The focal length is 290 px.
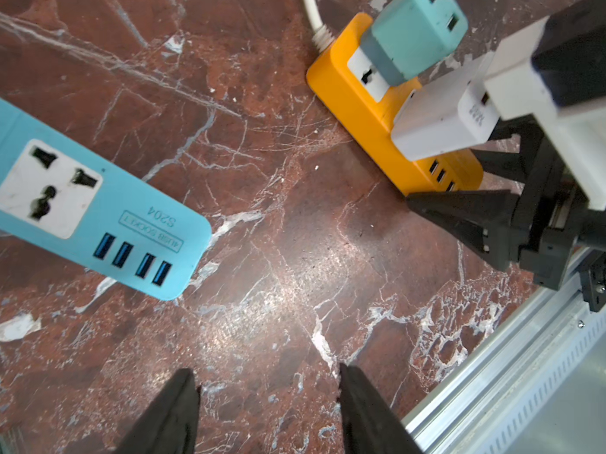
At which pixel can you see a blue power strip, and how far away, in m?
(4, 149), 0.112 m

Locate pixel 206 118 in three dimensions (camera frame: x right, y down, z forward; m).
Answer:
(-0.065, -0.067, 0.183)

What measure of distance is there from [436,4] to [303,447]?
299 mm

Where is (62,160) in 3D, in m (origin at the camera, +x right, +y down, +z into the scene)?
(-0.114, -0.030, 0.123)

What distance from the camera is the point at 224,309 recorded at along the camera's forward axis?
0.654 feet

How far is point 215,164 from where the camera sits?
188 millimetres

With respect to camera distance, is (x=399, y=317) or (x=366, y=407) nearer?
(x=366, y=407)

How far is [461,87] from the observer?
175 mm

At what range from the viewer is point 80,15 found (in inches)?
5.68

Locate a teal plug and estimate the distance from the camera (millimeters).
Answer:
(412, 27), 169 millimeters

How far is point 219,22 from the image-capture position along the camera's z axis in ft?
0.597

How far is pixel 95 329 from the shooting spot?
161mm

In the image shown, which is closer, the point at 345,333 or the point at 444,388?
the point at 345,333

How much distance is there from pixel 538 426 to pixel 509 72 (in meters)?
0.441

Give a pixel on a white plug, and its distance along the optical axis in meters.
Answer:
(434,126), 0.182 meters

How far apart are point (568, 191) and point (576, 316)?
13.45 inches

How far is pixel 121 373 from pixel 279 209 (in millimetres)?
143

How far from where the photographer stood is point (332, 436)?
10.01 inches

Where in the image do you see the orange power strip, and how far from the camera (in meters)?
[348,91], 0.199 meters

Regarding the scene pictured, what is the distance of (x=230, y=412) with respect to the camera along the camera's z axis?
0.681 ft

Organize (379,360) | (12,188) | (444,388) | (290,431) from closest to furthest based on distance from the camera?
(12,188) → (290,431) → (379,360) → (444,388)
